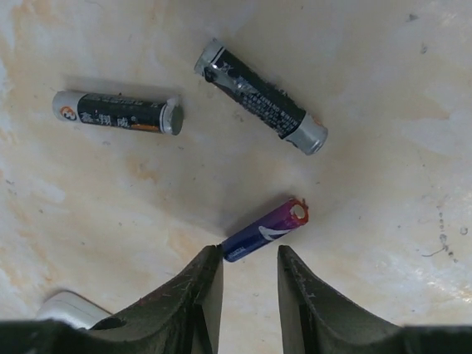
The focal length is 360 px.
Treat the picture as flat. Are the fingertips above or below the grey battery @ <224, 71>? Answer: Below.
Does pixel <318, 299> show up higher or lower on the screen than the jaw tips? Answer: Lower.
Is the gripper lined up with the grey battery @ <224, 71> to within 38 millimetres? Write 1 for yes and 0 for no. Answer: 0
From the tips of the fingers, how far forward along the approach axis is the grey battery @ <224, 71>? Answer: 8 millimetres.
